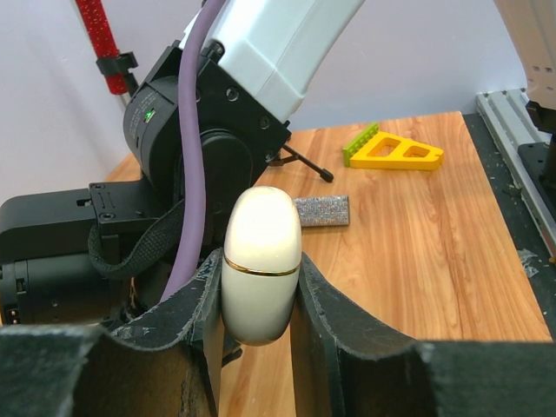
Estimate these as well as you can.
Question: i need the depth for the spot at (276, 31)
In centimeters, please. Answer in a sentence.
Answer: The distance from the camera to the spot at (276, 31) is 17.6 cm.

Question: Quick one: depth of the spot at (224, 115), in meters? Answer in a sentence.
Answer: Seen from the camera, the spot at (224, 115) lies at a depth of 0.173 m.

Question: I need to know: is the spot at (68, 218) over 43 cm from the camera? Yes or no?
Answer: no

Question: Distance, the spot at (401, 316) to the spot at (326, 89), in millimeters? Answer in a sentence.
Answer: Taking depth into account, the spot at (401, 316) and the spot at (326, 89) are 518 mm apart.

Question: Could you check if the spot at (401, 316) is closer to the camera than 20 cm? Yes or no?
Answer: no

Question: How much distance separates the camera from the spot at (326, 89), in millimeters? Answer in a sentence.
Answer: The camera sees the spot at (326, 89) at a depth of 759 mm.

